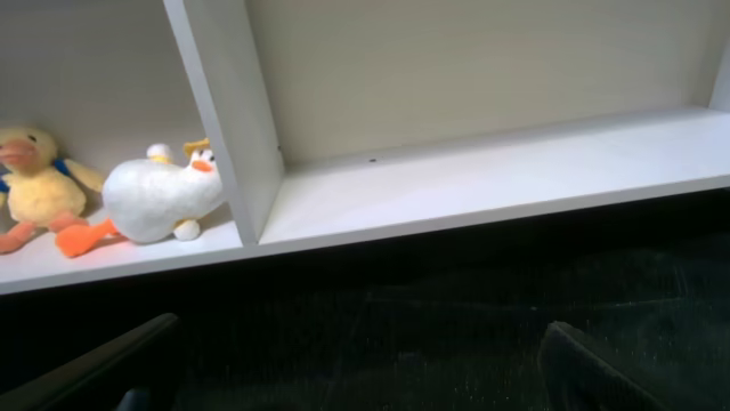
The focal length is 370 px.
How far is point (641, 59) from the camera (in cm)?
45.9
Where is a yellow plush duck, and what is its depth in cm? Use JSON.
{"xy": [43, 195], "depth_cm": 39.2}
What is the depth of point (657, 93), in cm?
48.0
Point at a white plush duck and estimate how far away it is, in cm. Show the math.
Location: (161, 194)
Edge pixels: (132, 161), (143, 243)
Apparent size = sqrt((143 - 132)**2 + (243 - 161)**2) = 83 px
Physical size ~ 7.6 cm
Depth = focal length * physical size / apparent size = 370 * 7.6 / 83 = 33.9 cm
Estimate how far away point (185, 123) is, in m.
0.440
